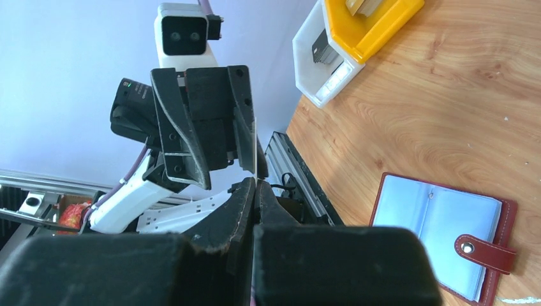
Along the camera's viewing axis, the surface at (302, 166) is 614 mm out.
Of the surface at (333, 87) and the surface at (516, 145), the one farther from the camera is the surface at (333, 87).
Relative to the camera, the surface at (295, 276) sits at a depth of 30 mm.
